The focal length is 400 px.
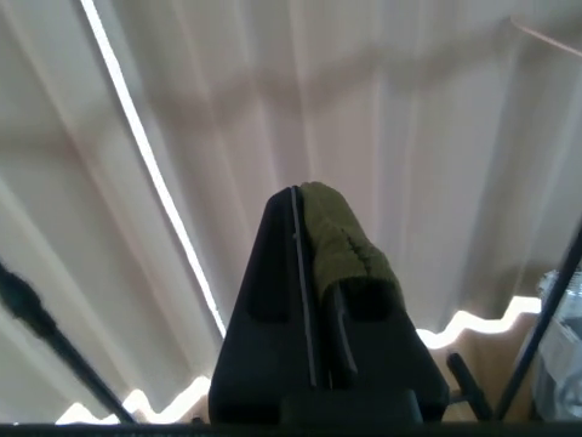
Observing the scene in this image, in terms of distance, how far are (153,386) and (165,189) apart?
0.626 m

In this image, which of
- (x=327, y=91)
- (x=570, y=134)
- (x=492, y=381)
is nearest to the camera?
(x=327, y=91)

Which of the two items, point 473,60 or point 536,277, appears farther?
point 536,277

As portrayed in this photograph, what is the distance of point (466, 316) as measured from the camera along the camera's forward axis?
3.693 feet

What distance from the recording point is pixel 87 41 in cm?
50.3

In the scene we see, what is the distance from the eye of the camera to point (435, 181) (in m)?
0.796

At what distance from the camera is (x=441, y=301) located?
1.049 m

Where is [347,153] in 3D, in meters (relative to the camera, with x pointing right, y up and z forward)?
(0.098, 0.113, 0.701)

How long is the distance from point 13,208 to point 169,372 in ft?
2.001

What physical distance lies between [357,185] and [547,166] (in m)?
0.402

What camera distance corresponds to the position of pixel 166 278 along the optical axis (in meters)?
0.822

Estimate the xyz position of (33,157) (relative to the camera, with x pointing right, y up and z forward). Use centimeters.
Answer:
(-39.9, 9.5, 59.8)

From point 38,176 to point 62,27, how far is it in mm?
240

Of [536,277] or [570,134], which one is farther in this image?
[536,277]

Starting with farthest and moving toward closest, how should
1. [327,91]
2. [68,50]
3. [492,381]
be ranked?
[492,381]
[327,91]
[68,50]

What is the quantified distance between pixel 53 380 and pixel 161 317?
0.350 m

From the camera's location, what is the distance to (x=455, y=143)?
742 mm

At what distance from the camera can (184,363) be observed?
106.3 centimetres

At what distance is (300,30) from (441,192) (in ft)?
1.435

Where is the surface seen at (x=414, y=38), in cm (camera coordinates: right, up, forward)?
(18.5, 27.1, 60.7)

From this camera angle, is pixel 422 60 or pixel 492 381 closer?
pixel 422 60

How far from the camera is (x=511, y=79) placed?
669mm

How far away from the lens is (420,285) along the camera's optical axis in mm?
999
